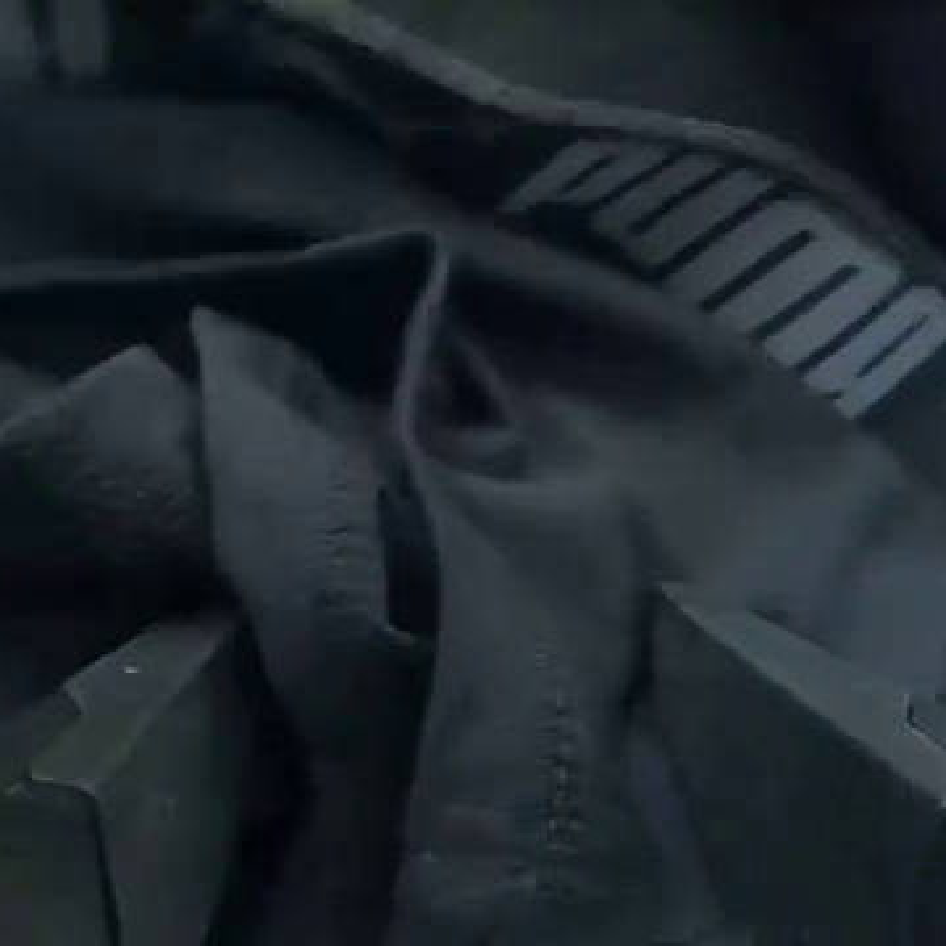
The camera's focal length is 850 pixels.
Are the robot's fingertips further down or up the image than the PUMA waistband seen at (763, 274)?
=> Down.
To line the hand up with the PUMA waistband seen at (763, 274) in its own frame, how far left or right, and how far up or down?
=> 4.4cm to the right; 4.2cm up.
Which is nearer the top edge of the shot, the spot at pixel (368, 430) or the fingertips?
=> The spot at pixel (368, 430).
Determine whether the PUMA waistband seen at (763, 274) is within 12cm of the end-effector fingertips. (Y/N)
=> Y.
